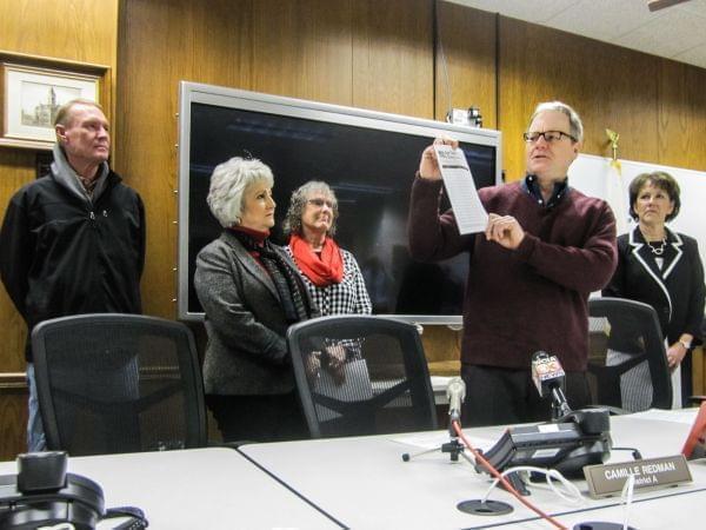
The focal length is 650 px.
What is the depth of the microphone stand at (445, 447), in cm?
115.1
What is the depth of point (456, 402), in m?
1.138
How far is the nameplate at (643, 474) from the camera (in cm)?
95.7
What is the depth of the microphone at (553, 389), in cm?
110.2
